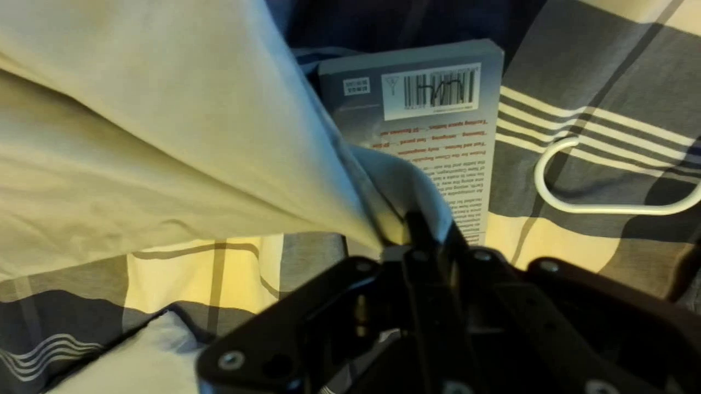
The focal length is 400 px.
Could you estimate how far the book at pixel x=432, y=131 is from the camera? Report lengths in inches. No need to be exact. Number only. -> 10
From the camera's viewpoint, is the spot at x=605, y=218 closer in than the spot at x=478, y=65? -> No
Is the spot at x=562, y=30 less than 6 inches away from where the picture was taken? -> No
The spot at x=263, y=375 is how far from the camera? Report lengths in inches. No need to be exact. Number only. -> 3
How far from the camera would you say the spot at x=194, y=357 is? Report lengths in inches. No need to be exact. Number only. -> 15
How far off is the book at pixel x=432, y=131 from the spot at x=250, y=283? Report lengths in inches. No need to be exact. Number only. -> 8
